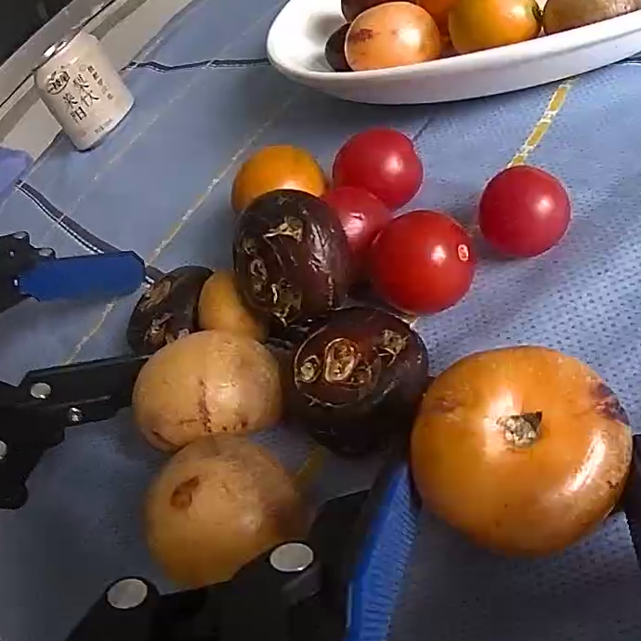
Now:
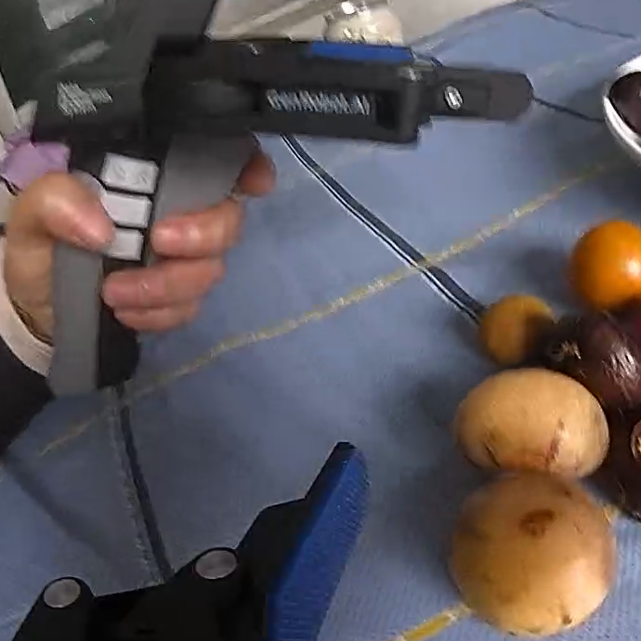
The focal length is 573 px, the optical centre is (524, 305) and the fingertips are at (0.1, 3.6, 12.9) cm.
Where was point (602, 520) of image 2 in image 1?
[260, 470]
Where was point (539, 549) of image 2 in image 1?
[193, 521]
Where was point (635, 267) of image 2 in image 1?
[283, 187]
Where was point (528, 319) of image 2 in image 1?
[197, 285]
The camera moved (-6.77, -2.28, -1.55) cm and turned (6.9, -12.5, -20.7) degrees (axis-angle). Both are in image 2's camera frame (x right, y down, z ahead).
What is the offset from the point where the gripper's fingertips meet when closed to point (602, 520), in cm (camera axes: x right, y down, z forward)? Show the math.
Same point in image 1: (260, 470)
Lens distortion: too large to triangulate
Estimated depth ≈ 14.2 cm
Right of the camera ≈ 2.0 cm
Down from the camera ≈ 5.7 cm
Offset = (right, down, depth) - fingertips = (2.0, 5.7, 14.2) - (0.1, 3.6, 12.9) = (1.9, 2.1, 1.3) cm
Between the fingers? no
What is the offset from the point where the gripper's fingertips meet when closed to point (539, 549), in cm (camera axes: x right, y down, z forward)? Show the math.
Same point in image 1: (193, 521)
Lens distortion: too large to triangulate
Estimated depth ≈ 12.9 cm
Right of the camera ≈ 0.4 cm
Down from the camera ≈ 5.9 cm
Offset = (right, down, depth) - fingertips = (0.4, 5.9, 12.9) - (0.1, 3.6, 12.9) = (0.3, 2.3, 0.0) cm
Between the fingers? no
